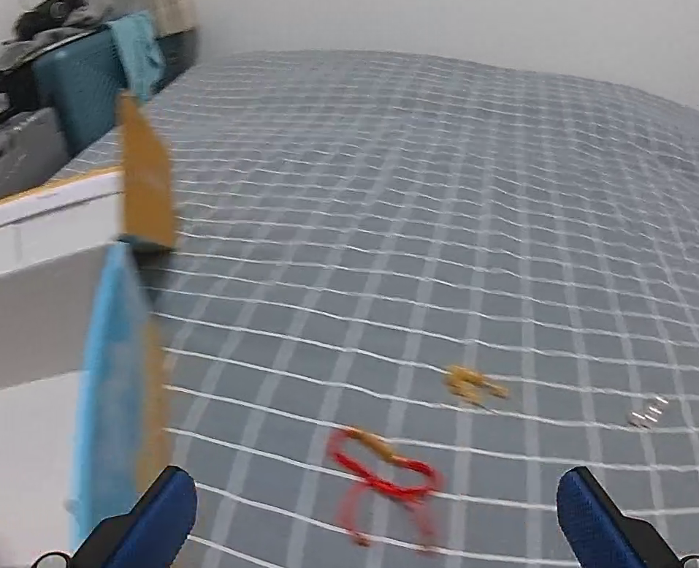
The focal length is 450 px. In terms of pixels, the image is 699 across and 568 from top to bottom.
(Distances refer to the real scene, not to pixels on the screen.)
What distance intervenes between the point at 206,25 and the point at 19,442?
3.945 ft

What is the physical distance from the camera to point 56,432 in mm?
300

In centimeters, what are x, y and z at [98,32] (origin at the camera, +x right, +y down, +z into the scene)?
(-60.1, -62.3, 83.5)

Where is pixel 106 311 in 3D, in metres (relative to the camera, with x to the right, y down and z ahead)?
(-0.144, 0.012, 0.238)

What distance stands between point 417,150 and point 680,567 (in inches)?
27.47

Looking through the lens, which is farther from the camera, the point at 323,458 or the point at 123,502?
the point at 323,458

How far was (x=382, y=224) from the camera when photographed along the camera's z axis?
1.708ft

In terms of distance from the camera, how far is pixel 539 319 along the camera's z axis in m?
0.385

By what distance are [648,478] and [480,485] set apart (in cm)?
13.0

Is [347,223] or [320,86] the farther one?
[320,86]

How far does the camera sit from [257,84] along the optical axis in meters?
0.960

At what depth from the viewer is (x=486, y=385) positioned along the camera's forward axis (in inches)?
12.76

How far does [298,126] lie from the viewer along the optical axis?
0.798m

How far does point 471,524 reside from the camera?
23.9 centimetres

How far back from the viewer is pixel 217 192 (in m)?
0.617

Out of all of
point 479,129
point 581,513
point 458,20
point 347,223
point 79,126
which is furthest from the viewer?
point 458,20

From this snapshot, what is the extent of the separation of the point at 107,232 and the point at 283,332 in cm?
28.9

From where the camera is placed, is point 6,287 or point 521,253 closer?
point 6,287

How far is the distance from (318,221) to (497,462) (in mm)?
351

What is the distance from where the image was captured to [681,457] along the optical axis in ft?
0.834

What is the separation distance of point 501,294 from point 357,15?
0.922m

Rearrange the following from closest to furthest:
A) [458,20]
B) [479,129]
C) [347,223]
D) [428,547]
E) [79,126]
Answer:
[428,547], [347,223], [479,129], [79,126], [458,20]

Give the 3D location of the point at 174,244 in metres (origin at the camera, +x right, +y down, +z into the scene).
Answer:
(-0.205, -0.051, 0.502)
